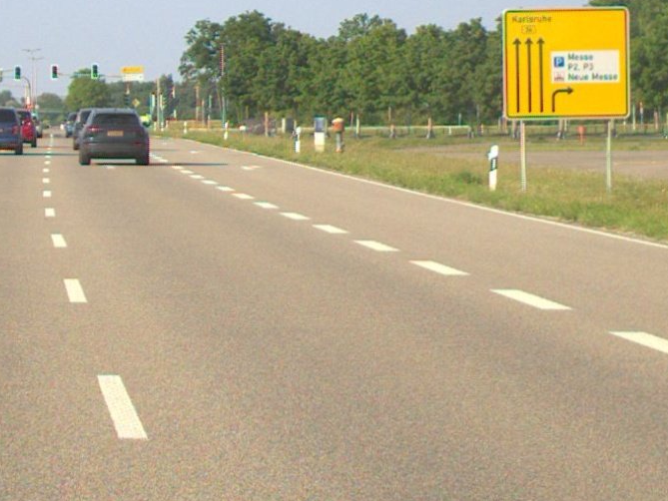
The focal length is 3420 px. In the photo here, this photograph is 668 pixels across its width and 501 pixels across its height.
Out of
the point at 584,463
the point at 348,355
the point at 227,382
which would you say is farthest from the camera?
the point at 348,355

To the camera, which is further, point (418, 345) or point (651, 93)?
point (651, 93)

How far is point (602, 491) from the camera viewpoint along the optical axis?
14323 mm

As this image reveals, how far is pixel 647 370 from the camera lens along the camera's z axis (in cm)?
2100

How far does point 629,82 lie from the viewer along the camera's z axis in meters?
68.7

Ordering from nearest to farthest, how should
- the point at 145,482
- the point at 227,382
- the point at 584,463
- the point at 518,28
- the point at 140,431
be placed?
the point at 145,482
the point at 584,463
the point at 140,431
the point at 227,382
the point at 518,28

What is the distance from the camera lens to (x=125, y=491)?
14.1 m

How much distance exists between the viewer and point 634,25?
68628 mm

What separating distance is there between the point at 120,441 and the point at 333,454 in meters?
1.08

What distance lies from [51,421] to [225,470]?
247 cm

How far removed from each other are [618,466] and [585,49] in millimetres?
53583

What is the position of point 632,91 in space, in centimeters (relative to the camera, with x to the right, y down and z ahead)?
(597, -317, 6871)

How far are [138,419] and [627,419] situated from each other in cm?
253

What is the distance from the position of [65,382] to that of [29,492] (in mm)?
5560

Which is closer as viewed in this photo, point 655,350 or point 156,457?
point 156,457

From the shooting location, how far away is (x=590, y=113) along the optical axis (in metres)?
68.7

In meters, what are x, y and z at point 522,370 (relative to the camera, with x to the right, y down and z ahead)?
(1.14, 0.72, 20.80)

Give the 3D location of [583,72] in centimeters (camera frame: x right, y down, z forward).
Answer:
(499, -355, 6863)

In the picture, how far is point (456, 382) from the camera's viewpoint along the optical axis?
19965 millimetres

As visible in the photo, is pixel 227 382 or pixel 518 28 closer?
pixel 227 382

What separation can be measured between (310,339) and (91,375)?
12.8ft

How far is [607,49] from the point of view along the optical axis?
2701 inches

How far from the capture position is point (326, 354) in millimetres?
22061
